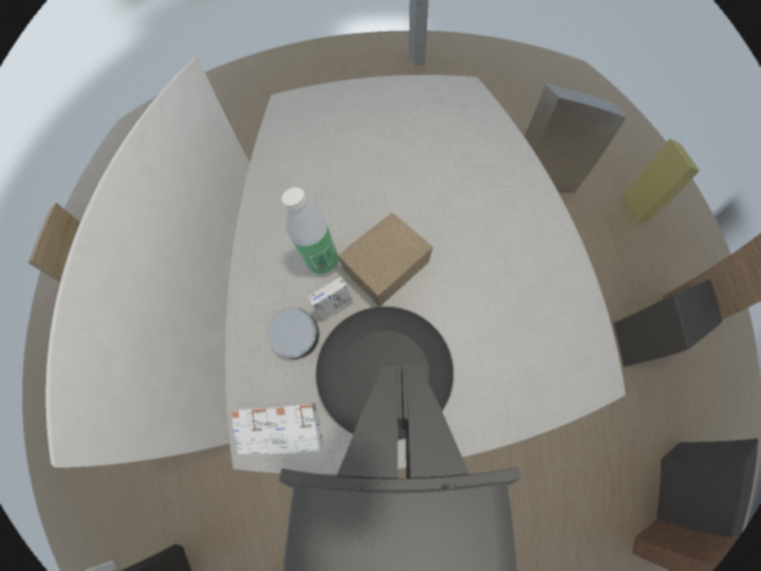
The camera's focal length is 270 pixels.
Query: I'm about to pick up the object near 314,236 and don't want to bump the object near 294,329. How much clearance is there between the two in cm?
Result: 7.3 cm
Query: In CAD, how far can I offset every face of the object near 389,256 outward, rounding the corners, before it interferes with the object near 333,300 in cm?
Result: 2.5 cm
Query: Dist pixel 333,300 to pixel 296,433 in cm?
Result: 21.7 cm
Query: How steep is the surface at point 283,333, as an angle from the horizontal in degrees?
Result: 0 degrees
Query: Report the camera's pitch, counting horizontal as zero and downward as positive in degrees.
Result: 68 degrees
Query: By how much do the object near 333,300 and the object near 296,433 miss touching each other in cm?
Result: 14.2 cm
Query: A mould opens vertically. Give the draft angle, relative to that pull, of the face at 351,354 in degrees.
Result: 88 degrees
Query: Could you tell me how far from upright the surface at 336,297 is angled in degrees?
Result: 1 degree
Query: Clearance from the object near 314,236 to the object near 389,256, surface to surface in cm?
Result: 1.1 cm
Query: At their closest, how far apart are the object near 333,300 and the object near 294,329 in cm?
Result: 1.5 cm
